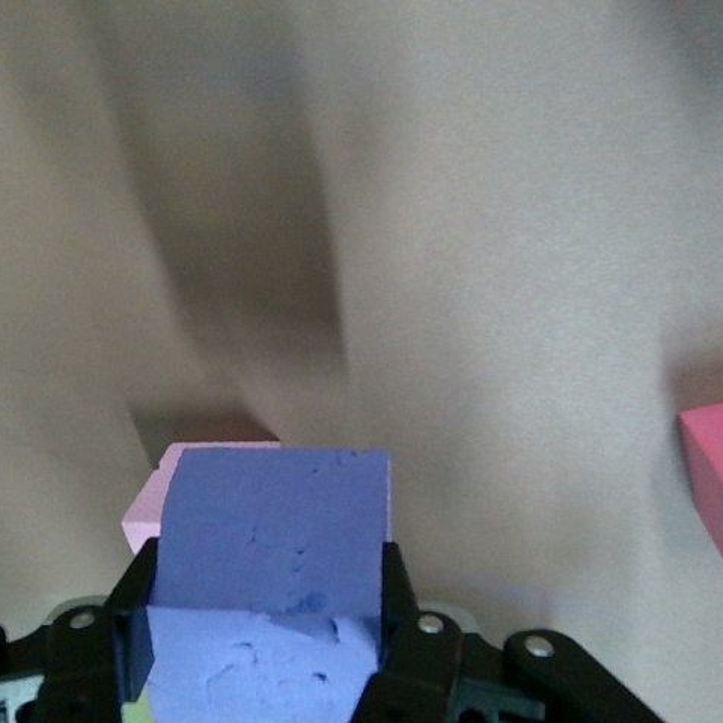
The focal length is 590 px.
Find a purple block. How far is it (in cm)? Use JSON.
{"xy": [271, 530], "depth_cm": 14.0}
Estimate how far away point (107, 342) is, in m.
0.278
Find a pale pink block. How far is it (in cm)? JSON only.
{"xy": [142, 520], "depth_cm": 25.1}
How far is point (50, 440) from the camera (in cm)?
31.5
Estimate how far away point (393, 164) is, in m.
0.217
